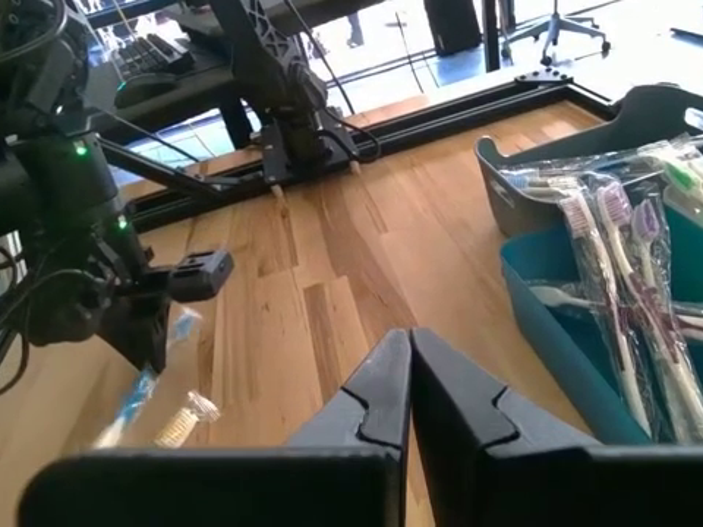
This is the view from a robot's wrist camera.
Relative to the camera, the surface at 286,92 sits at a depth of 56.2 cm.
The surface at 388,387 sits 7.4 cm from the camera.
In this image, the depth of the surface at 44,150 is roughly 30.7 cm.
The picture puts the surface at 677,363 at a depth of 25.5 cm.
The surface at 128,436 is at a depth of 37.0 cm.
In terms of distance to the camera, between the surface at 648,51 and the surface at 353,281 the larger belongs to the surface at 648,51.
